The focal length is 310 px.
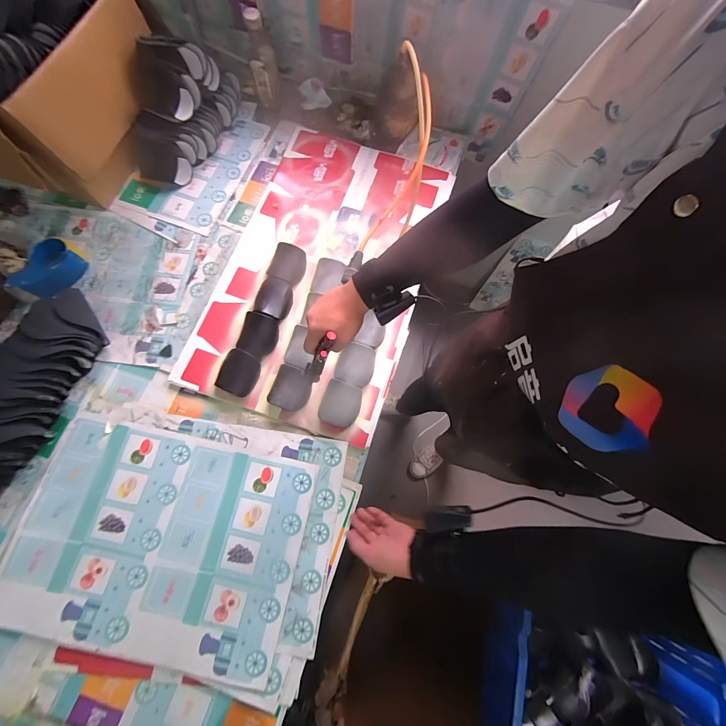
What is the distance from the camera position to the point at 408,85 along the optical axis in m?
0.757

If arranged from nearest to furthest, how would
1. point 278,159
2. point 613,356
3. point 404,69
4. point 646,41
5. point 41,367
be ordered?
point 646,41 → point 613,356 → point 41,367 → point 404,69 → point 278,159

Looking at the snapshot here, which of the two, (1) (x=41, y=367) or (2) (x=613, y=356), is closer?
(2) (x=613, y=356)

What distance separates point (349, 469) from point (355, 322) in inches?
13.49

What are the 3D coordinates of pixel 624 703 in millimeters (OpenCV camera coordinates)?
(577, 752, 683)

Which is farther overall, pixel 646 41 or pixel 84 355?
pixel 84 355

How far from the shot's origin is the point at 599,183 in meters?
0.266

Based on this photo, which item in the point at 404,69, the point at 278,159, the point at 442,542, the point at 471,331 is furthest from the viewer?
the point at 278,159

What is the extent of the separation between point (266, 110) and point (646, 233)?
1.120 metres

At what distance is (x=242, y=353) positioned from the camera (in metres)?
0.688

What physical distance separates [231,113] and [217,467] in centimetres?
98.6

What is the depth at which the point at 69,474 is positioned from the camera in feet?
2.127

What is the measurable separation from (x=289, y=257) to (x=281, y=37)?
0.705 m

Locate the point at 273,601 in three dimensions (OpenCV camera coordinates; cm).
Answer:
(-17.2, 45.9, 59.5)

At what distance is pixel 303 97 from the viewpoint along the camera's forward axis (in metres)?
0.918

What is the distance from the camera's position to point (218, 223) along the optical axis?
82.9 centimetres

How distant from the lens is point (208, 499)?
637 mm

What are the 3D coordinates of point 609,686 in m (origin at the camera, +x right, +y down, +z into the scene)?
(0.554, 0.728, 0.696)

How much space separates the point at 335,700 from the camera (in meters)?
0.718

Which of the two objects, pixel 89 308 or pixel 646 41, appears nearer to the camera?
pixel 646 41

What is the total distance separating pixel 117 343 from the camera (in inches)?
28.85

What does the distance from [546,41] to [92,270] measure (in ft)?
4.015

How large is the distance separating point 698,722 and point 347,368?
3.458 ft
